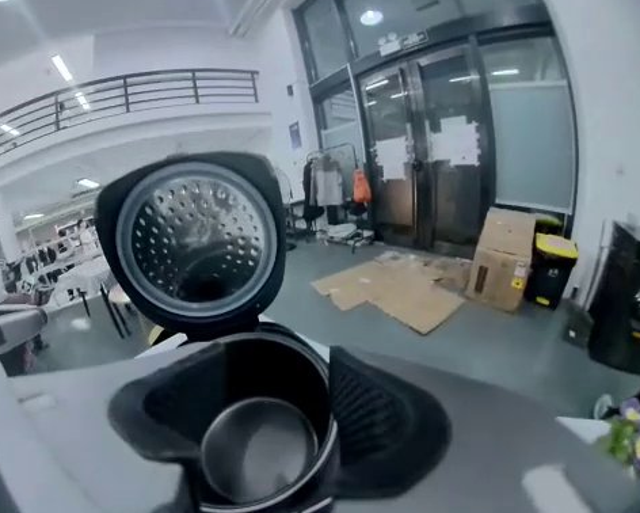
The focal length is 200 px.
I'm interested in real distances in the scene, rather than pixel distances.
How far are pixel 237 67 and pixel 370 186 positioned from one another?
373.3 centimetres

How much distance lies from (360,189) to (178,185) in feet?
8.92

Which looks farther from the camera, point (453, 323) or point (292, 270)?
point (292, 270)

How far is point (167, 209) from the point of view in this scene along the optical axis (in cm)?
22.0

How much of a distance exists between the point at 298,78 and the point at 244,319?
4081mm

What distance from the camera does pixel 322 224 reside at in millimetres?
3965

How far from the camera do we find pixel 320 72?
2928 mm

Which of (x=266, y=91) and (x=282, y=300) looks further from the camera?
(x=266, y=91)

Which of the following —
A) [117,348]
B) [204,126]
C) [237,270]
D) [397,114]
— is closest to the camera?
[237,270]

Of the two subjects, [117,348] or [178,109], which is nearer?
[117,348]

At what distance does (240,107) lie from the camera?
123.35 inches

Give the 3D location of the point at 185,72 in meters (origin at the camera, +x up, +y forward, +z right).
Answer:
(3.451, 2.436, -2.322)

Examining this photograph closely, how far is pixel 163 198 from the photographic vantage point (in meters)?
0.21

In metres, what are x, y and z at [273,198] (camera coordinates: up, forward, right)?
(0.080, 0.271, -0.063)

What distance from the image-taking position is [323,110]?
10.526 feet

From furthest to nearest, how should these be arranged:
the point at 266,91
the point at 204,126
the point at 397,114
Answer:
1. the point at 266,91
2. the point at 204,126
3. the point at 397,114

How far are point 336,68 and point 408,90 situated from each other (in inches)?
56.65

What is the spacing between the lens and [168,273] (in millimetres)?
251

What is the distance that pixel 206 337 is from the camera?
0.30m

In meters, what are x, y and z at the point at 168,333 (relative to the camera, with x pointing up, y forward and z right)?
(-0.575, 1.177, -1.061)

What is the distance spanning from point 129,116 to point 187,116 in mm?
975

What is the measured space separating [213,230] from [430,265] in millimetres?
2614

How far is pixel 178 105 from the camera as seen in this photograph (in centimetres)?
257.6
